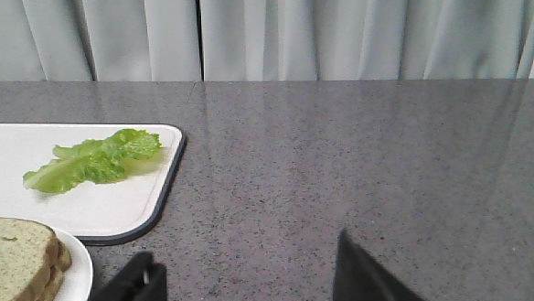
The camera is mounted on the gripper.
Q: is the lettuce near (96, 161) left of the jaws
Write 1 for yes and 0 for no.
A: 1
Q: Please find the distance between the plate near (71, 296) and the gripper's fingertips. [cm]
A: 29.1 centimeters
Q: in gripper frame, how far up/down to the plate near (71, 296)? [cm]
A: 15.9 centimeters down
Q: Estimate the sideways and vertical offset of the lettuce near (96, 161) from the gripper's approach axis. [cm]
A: 16.9 centimeters to the left, 11.5 centimeters down
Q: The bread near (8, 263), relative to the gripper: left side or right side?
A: left
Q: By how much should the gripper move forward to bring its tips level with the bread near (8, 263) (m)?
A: 0.199 meters
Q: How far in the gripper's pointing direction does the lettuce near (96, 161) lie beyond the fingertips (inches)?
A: 15.2 inches
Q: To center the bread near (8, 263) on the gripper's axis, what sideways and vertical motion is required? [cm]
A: 18.1 centimeters to the left, 12.7 centimeters down
